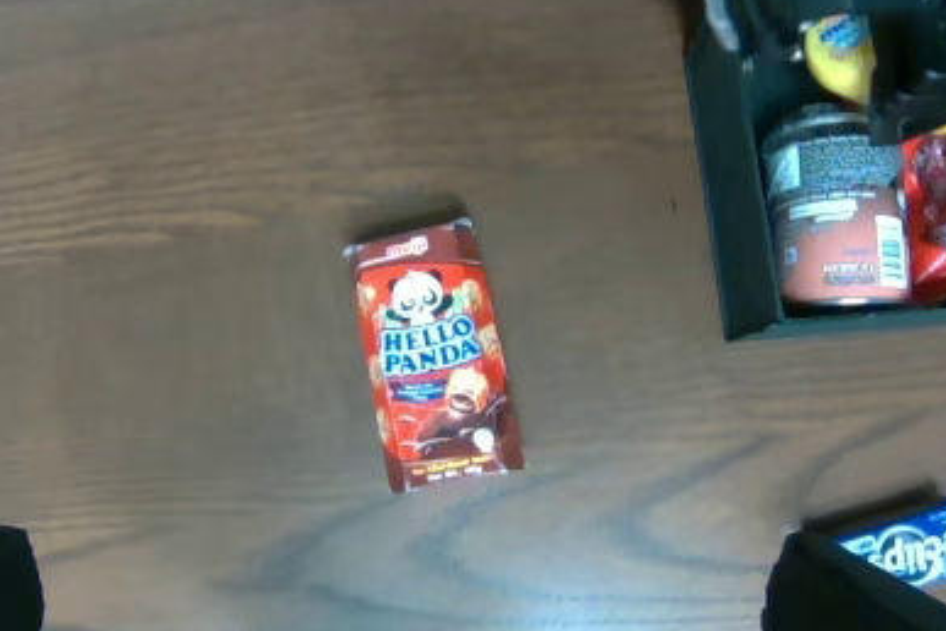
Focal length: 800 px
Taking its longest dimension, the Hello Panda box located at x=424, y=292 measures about 13.9 centimetres.
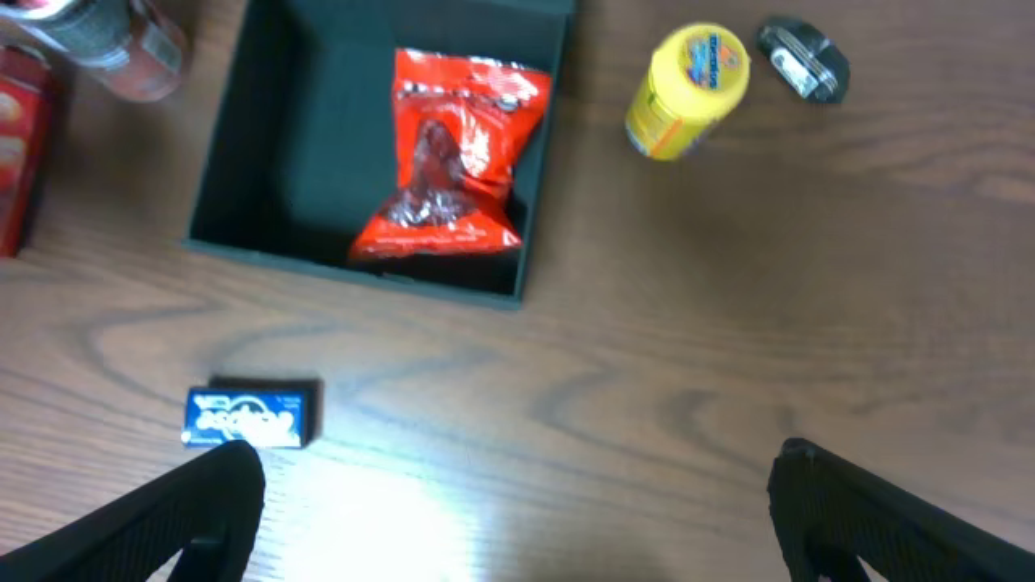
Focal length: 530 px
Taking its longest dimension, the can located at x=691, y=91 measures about 9.3 centimetres.
